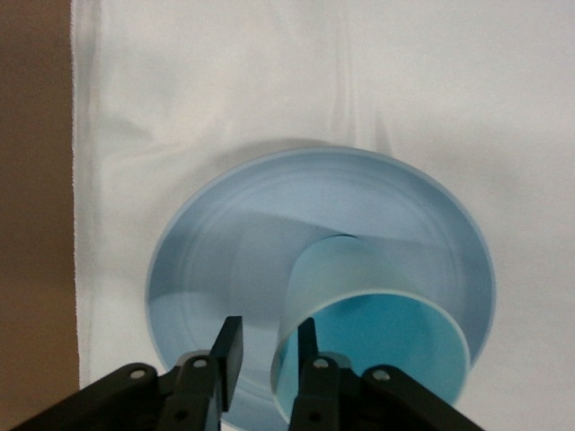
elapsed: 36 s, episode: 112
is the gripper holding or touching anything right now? It looks like one finger is inside the cup and the other is outside, with the cup's wall between them.
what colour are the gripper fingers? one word Black
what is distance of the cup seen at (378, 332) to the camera 19.0cm.
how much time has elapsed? 36 s have elapsed.
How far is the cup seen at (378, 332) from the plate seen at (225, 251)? 9.7cm.
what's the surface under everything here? White cloth on a brown surface
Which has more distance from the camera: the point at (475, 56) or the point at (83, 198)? The point at (83, 198).
